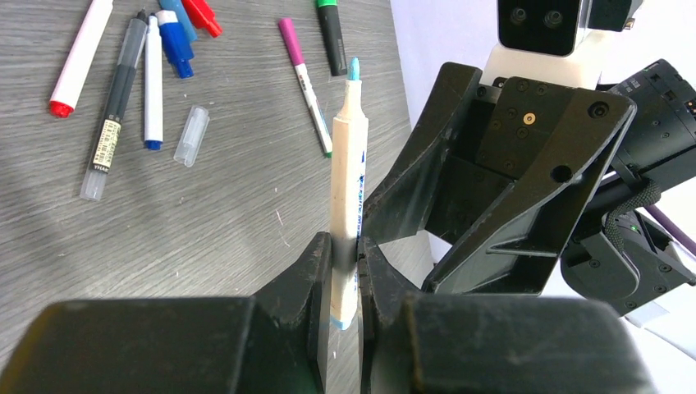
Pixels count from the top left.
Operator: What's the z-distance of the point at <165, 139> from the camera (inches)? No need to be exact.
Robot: Approx. 9 inches.
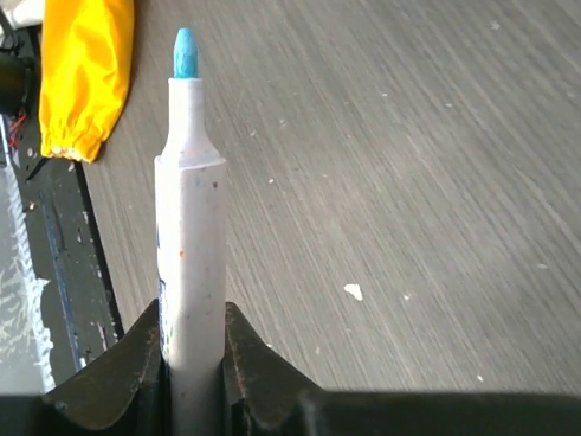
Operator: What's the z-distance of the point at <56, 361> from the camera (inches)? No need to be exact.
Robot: Approx. 17 inches.
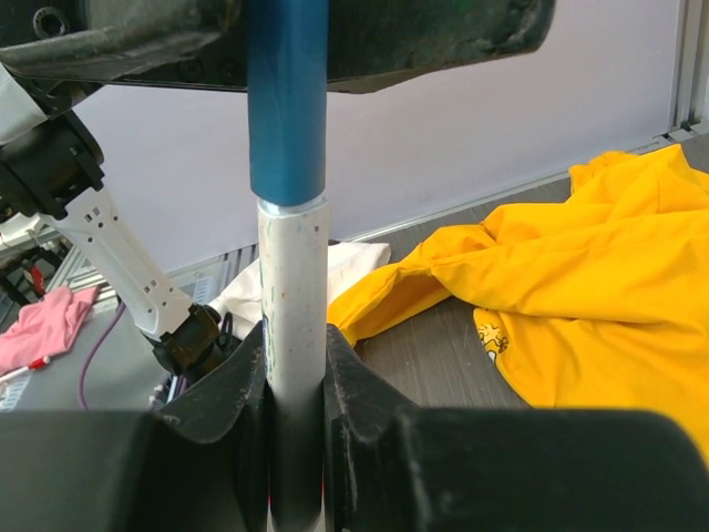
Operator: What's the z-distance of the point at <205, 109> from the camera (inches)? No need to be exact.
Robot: Approx. 29 inches.
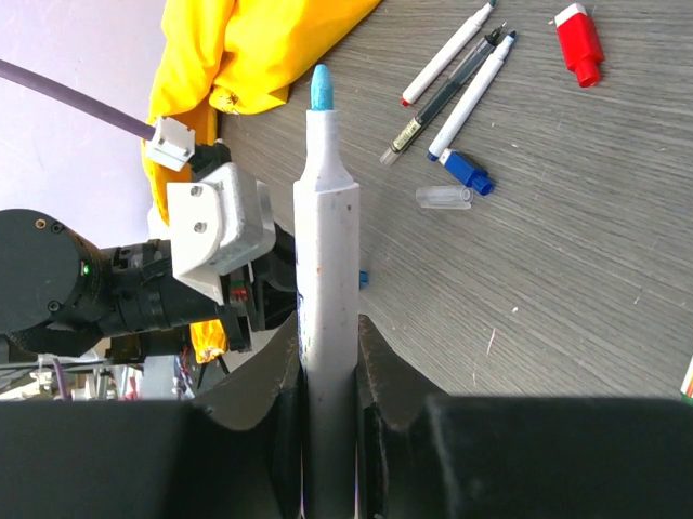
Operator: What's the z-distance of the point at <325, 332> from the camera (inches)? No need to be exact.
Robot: Approx. 4 inches.
